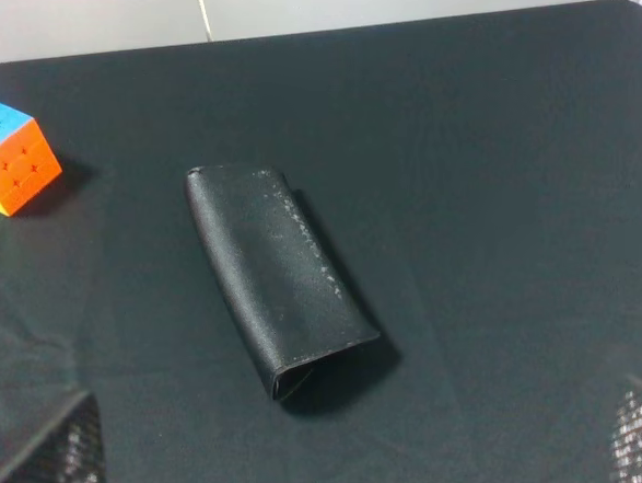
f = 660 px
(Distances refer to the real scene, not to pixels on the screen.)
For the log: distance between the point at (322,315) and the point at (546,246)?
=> ~16.0 cm
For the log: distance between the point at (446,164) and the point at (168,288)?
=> ~22.4 cm
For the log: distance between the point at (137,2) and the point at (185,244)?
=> ~28.7 cm
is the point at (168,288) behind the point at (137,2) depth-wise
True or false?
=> false
